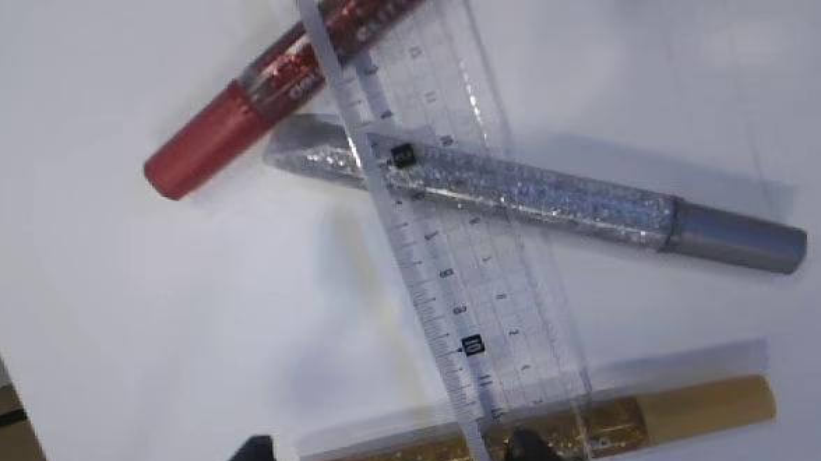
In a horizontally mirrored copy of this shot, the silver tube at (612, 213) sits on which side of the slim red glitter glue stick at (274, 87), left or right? Left
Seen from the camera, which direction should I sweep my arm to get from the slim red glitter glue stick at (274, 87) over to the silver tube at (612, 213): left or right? Right
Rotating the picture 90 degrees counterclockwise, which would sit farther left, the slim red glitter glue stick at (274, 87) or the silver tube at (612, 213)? The slim red glitter glue stick
